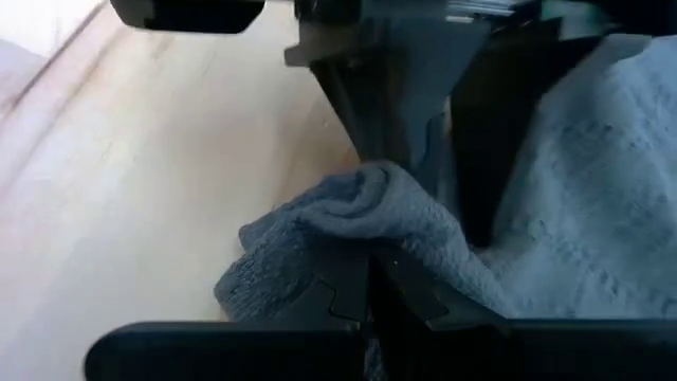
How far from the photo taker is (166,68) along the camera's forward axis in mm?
128

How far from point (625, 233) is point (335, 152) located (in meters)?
0.14

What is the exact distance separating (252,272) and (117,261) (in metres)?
0.04

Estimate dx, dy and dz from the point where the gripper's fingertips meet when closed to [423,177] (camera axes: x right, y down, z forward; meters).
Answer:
(0.017, -0.023, 0.002)

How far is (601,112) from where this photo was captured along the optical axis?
17.2 centimetres

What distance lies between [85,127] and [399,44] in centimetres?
10.4

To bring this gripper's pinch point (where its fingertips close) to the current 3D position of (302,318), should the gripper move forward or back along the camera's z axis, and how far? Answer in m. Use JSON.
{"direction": "back", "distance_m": 0.052}

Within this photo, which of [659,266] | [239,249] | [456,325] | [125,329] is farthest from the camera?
[659,266]

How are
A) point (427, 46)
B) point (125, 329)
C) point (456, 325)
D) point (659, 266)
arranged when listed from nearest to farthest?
1. point (125, 329)
2. point (456, 325)
3. point (427, 46)
4. point (659, 266)

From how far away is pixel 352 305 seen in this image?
0.203 feet

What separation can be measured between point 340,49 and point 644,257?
0.17 meters

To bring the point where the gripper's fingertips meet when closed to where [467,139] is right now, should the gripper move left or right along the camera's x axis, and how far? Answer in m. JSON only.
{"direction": "right", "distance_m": 0.041}

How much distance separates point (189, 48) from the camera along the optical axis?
5.27 inches

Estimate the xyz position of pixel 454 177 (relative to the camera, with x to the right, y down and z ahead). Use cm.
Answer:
(4.8, -0.6, 14.1)

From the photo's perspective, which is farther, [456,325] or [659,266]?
[659,266]

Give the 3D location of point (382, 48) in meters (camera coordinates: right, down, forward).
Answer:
(0.010, -0.034, 0.082)

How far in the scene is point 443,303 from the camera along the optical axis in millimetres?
63

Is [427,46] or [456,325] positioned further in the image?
[427,46]

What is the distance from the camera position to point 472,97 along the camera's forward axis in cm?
13.1

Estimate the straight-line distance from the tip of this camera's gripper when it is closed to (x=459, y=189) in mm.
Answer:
54

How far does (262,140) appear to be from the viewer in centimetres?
12.9

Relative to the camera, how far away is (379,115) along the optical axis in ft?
0.34

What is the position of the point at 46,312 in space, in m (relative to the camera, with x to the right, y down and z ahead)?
(-0.080, 0.033, 0.093)

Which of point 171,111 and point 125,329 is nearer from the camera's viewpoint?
point 125,329

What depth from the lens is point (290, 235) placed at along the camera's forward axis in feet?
0.34

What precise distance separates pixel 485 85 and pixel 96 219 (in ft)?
0.46
